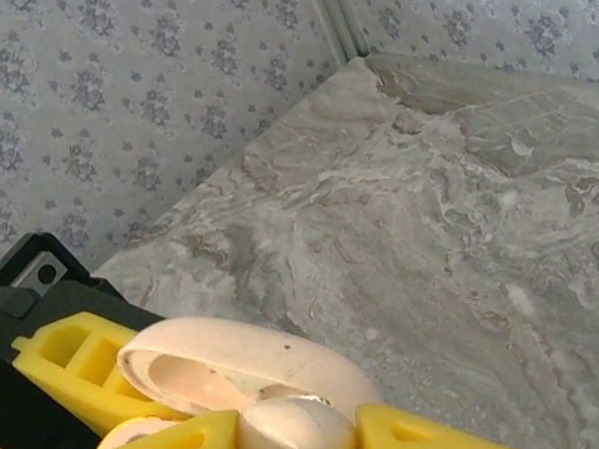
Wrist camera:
- Give me the range from the camera to point (x=596, y=411). Use a full sentence.
- The camera depth at point (x=596, y=411) is 34.7 cm.
- Depth of point (x=440, y=347) from the viewer? Use a full sentence.
- The distance from the camera to point (x=440, y=347) is 42.2 cm.
- I'd like to know which is nearer the camera: point (x=198, y=207) or point (x=419, y=445). Use a full sentence.
- When point (x=198, y=207) and point (x=419, y=445) are compared by distance to the camera, the closer is point (x=419, y=445).
- How far does point (x=454, y=64) lie from the point of view of this shot? Use a full sentence.
- The estimated depth of point (x=454, y=64) from the camera is 69.8 cm.
- What is the depth value of point (x=574, y=158)? Use a full sentence.
- Point (x=574, y=158) sits 50.5 cm from the camera.
- Need depth of point (x=90, y=55) from the camera. Use a full sentence.
- In this image, the depth of point (x=90, y=55) is roughly 64.9 cm.
